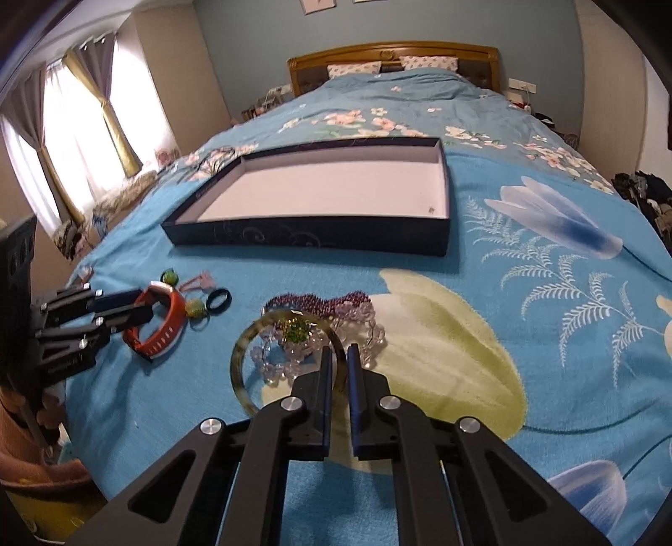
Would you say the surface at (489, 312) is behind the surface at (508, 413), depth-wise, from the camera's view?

yep

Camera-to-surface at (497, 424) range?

3.7 in

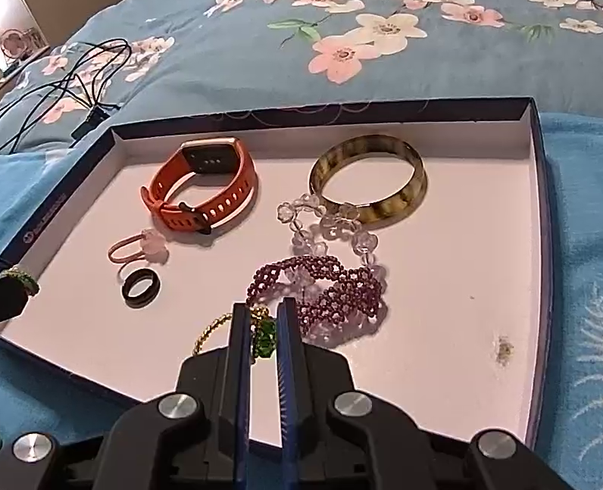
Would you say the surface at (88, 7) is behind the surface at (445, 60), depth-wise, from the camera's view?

yep

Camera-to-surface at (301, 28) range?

20.6 in

